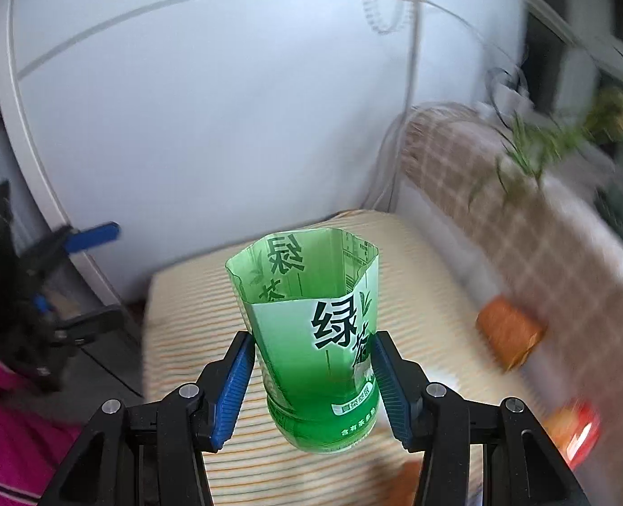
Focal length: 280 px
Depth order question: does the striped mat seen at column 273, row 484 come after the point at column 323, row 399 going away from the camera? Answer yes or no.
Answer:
Yes
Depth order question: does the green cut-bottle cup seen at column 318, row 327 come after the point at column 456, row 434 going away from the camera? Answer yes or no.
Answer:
Yes
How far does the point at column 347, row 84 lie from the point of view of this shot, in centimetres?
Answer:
36.5 cm
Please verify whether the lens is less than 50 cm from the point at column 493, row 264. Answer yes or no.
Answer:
Yes
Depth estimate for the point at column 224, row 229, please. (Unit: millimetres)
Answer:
480 mm
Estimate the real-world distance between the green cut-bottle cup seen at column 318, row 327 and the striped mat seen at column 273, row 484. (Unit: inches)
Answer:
8.9 in
